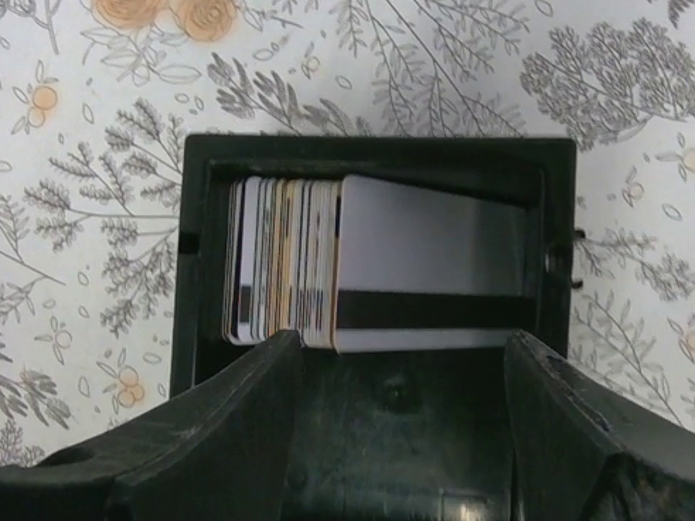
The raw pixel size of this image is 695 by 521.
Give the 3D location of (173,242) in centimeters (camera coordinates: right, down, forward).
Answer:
(-7.7, -0.8, 28.3)

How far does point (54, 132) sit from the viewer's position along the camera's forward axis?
299 mm

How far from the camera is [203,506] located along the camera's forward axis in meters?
0.082

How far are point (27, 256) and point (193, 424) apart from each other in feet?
0.814

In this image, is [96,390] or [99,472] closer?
[99,472]

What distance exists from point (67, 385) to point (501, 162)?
22.6cm

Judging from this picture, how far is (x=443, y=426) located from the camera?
0.251m

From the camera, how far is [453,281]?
213mm

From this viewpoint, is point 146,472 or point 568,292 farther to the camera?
point 568,292

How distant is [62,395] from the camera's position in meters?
0.293

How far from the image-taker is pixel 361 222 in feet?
0.622

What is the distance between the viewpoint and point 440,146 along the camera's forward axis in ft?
0.591

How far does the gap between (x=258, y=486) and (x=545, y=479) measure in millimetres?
50

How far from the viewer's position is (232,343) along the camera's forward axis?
207 millimetres

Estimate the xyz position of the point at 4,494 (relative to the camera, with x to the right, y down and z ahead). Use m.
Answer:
(-0.025, 0.017, 0.046)

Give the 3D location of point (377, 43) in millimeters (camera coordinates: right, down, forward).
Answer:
(13, -94, 264)

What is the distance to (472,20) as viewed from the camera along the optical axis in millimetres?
255

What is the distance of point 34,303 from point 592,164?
0.258m

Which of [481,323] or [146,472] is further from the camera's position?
[481,323]

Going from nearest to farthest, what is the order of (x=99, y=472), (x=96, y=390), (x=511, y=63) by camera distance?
1. (x=99, y=472)
2. (x=511, y=63)
3. (x=96, y=390)

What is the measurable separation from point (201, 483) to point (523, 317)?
0.178m

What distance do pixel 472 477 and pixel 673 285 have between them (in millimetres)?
113

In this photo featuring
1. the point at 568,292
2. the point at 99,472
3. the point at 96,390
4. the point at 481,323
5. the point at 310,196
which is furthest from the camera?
the point at 96,390
